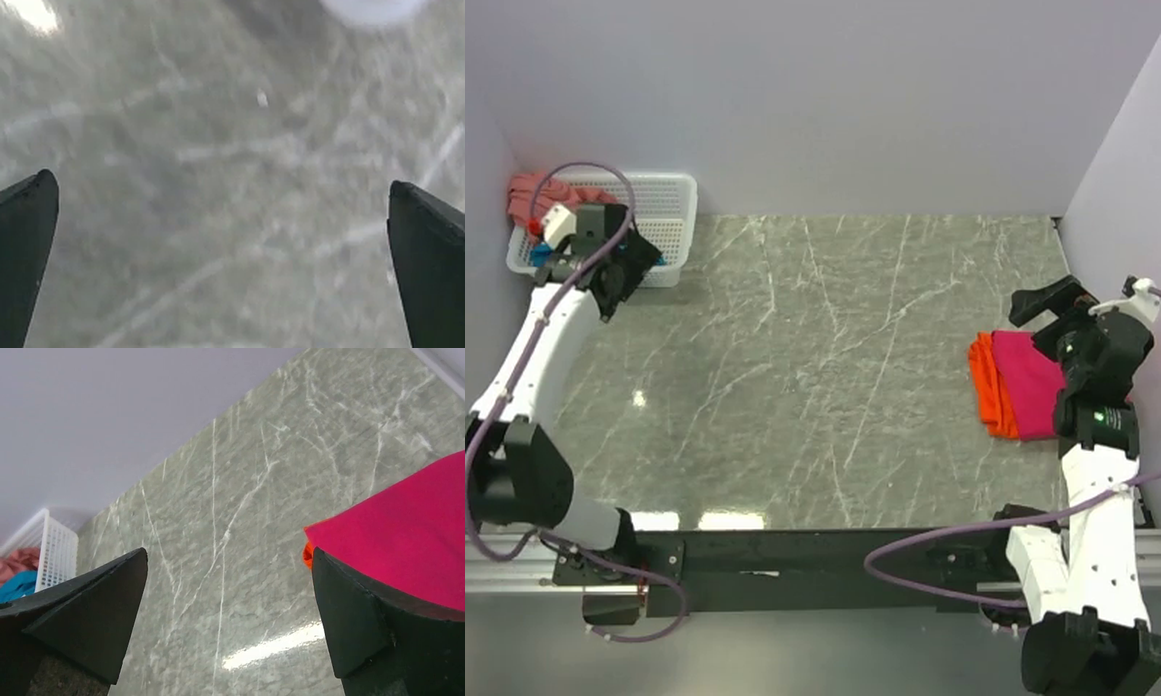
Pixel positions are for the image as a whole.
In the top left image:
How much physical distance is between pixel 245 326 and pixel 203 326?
30mm

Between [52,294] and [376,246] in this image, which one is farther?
[376,246]

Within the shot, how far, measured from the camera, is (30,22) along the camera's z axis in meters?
0.308

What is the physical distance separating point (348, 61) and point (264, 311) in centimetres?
18.2

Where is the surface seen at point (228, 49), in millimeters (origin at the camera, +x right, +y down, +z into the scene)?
(-2, -78, 354)

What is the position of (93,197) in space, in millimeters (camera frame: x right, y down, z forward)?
(-82, 13, 343)

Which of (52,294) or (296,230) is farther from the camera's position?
(296,230)

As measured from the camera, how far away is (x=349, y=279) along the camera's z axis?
0.427 m

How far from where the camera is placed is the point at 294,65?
0.374 m

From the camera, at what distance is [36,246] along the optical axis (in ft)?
0.454

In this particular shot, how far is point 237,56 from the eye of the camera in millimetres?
357

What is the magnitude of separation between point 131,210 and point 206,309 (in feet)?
0.284

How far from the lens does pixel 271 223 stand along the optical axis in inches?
15.44

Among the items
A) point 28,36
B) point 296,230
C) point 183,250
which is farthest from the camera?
point 296,230

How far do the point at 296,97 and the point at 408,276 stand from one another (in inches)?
10.10

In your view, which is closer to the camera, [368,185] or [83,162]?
[83,162]

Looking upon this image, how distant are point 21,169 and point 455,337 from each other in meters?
0.272

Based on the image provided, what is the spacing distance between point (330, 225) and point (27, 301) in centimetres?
29.9

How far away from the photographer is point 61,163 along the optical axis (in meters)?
0.331

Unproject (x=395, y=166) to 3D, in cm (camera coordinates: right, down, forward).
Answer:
(11.9, -0.6, 42.1)

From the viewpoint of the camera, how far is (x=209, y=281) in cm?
38.4

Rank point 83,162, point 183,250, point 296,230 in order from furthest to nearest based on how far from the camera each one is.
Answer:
point 296,230, point 183,250, point 83,162

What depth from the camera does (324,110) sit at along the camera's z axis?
38.9 cm
